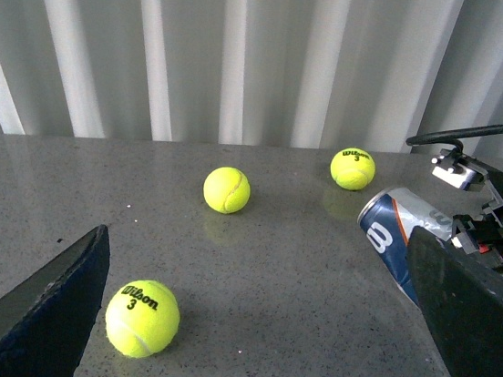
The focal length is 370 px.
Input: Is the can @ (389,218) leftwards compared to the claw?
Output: no
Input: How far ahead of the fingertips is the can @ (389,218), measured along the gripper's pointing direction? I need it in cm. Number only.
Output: 20.9
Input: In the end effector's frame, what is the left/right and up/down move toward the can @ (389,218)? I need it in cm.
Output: 15.9 right, 15.7 down
